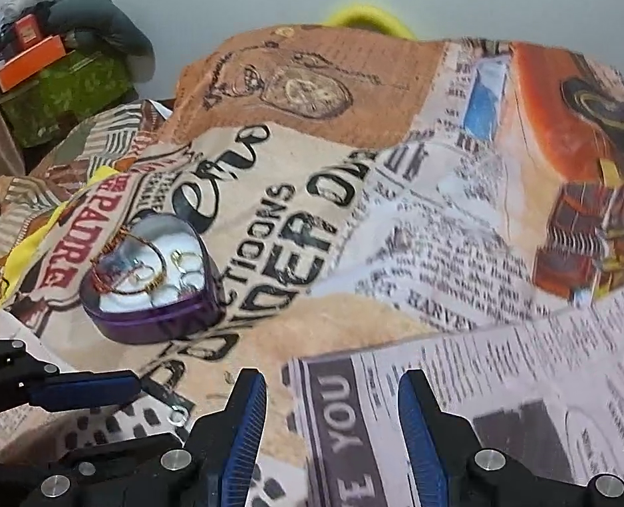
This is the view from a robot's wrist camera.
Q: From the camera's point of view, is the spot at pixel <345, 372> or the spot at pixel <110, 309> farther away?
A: The spot at pixel <110, 309>.
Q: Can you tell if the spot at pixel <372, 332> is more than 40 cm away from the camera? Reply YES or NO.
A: NO.
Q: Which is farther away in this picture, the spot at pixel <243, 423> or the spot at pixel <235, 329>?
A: The spot at pixel <235, 329>.
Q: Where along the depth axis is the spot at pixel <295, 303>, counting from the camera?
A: 25.9 cm.
